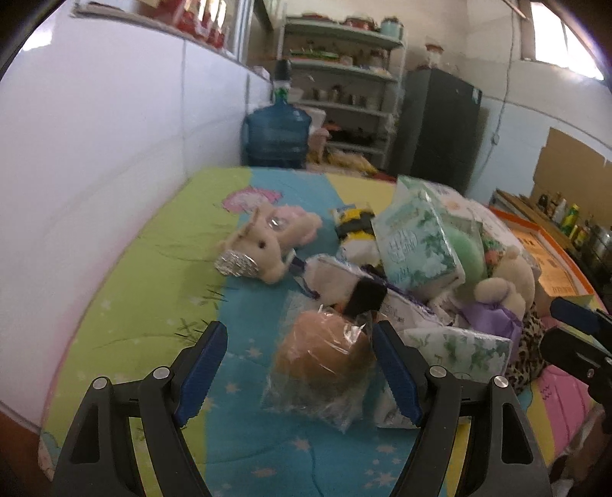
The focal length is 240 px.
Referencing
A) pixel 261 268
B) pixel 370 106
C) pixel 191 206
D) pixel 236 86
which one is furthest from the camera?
pixel 370 106

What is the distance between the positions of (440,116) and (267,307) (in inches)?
82.64

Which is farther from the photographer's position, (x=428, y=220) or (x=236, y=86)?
(x=236, y=86)

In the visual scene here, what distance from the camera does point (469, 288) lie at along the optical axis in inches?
6.19

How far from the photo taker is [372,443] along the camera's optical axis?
0.10 metres

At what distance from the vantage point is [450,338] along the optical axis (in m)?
0.09

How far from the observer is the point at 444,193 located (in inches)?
8.11

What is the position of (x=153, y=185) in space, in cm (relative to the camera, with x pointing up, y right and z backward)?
(10.6, -20.6, -27.1)

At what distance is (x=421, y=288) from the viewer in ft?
0.45

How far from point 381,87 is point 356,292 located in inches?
94.90

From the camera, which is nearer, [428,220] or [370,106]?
[428,220]

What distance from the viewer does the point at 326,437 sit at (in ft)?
0.33

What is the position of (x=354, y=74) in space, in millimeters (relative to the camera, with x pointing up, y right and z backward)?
(1650, 461, -1554)

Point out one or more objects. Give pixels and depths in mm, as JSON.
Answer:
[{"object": "bagged orange plush", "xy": [323, 354], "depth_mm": 98}, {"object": "pig plush", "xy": [267, 244], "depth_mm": 177}]

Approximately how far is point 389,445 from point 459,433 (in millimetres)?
52

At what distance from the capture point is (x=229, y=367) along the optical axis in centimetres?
12.7

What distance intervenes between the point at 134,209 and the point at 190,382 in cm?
25.5

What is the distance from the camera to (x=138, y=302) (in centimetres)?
15.4
